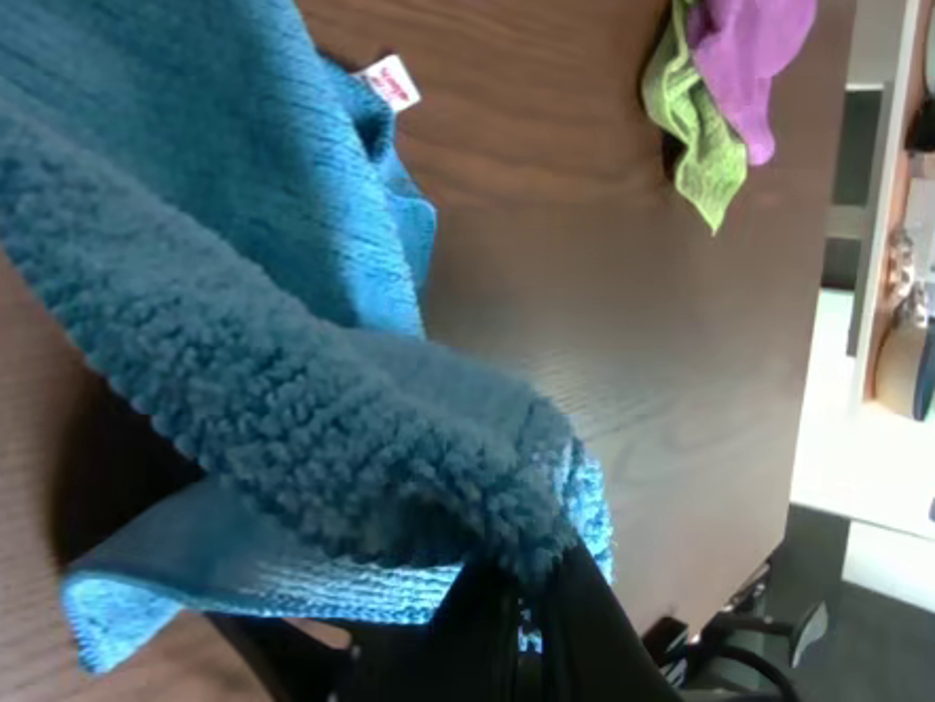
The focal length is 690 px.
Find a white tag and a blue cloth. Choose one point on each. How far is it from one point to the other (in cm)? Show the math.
White tag: at (383, 75), depth ≈ 28.8 cm
Blue cloth: at (153, 138), depth ≈ 21.8 cm
Difference across the image ≈ 7.5 cm
Depth difference = 28.8 − 21.8 = 7.0 cm
Straight-line distance = √(difference across the image² + depth difference²) = √(7.5² + 7.0²) = 10.3 cm
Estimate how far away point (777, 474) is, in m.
0.866
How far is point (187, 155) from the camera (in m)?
0.225
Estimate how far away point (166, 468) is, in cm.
24.5
